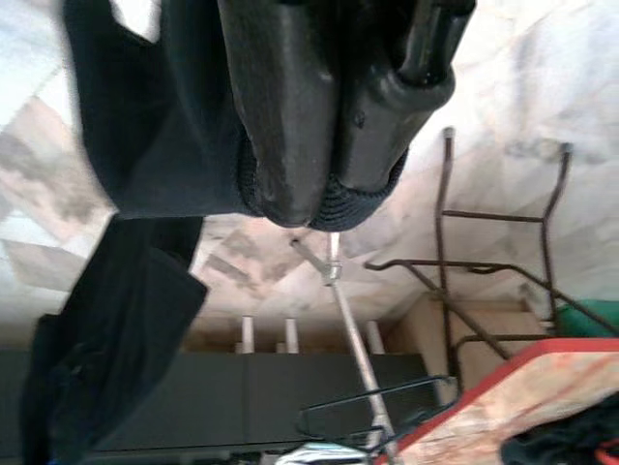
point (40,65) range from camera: 824 millimeters
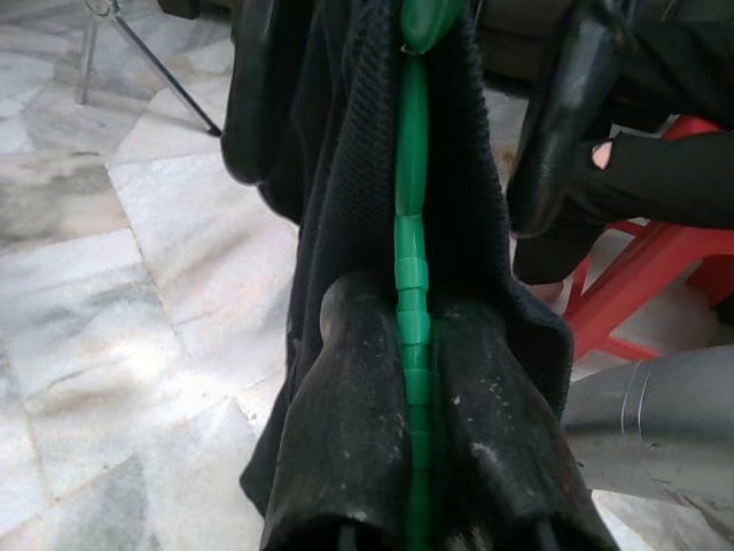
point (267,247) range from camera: 1034 millimeters
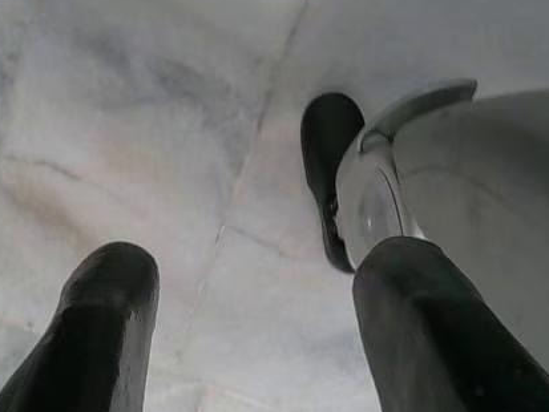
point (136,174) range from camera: 598 millimeters
